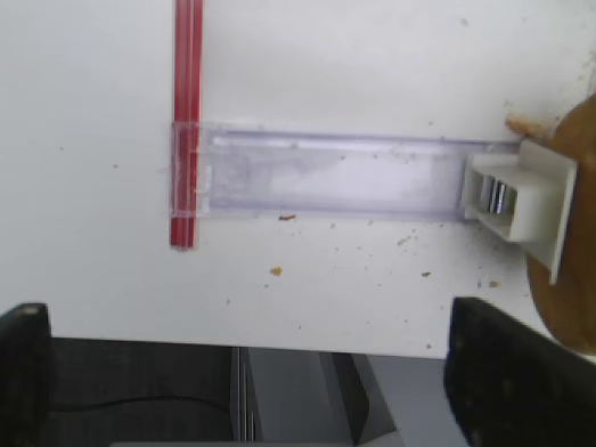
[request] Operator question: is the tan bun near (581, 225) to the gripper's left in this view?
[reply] no
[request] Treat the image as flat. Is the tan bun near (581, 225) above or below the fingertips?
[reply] above
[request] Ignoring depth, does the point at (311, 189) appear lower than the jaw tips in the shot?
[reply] no
